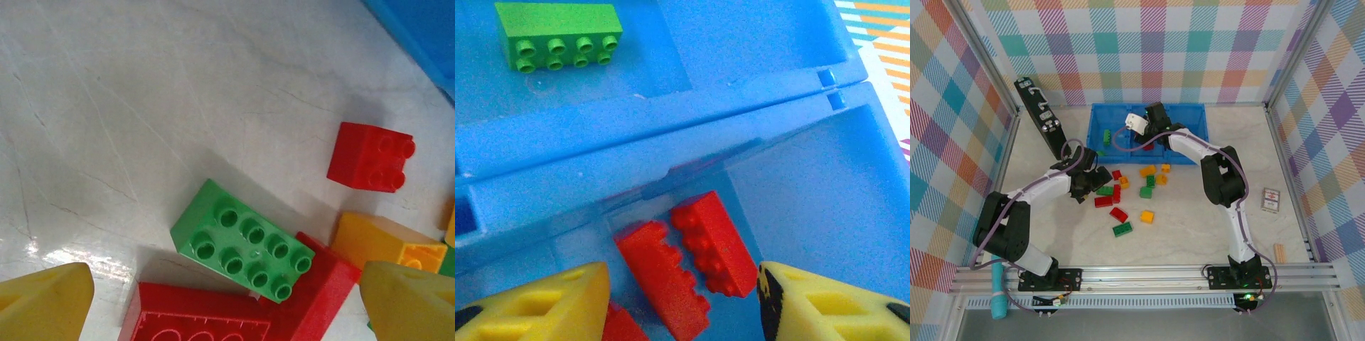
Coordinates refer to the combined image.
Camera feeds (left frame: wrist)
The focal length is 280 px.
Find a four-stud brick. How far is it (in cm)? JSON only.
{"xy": [370, 156], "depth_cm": 13.5}
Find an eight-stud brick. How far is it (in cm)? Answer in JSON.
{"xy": [241, 248], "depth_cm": 12.2}
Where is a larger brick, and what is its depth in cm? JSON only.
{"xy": [199, 319], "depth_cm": 12.4}
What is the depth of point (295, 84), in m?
0.132
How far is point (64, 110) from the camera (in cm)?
10.3
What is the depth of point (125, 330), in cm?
12.1
